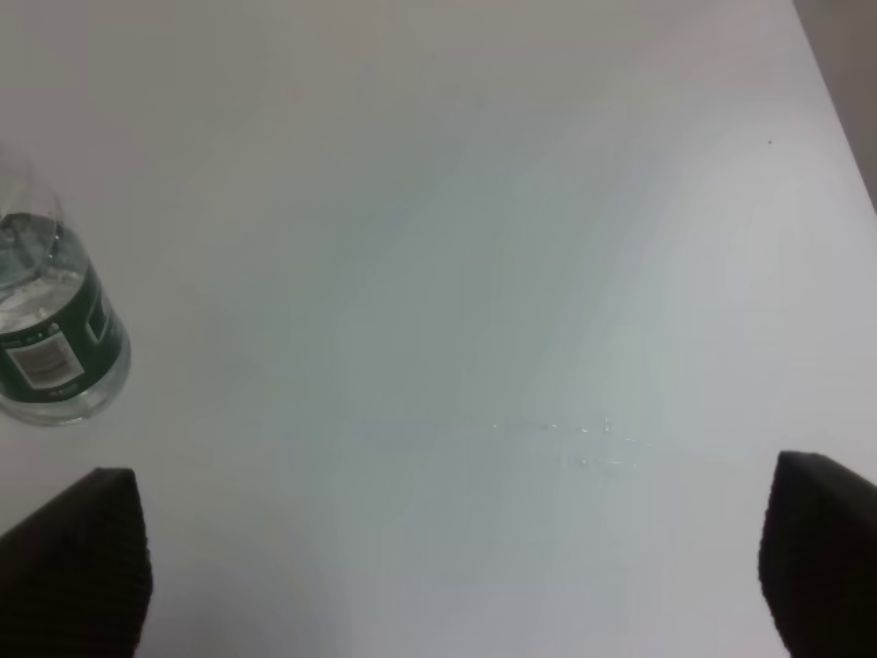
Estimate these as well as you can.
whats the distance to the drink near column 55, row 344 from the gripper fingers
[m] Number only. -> 0.255
